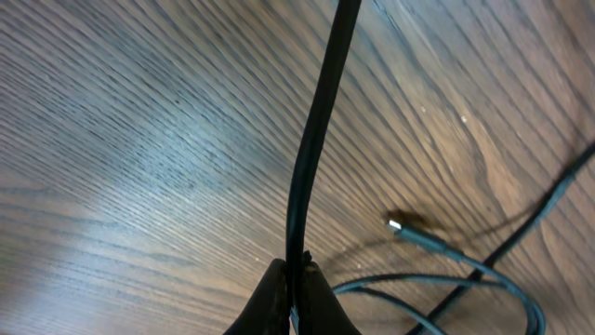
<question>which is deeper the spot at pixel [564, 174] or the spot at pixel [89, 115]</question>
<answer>spot at pixel [564, 174]</answer>
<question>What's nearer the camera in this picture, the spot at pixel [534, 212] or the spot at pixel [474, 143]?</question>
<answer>spot at pixel [474, 143]</answer>
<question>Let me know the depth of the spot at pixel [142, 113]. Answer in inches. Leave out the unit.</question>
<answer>4.8</answer>
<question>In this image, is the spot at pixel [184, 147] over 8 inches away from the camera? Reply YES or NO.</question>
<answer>NO</answer>
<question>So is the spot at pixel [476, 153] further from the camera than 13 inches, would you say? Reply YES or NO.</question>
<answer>NO</answer>
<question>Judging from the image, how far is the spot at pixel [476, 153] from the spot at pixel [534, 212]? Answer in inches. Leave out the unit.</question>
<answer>2.4</answer>
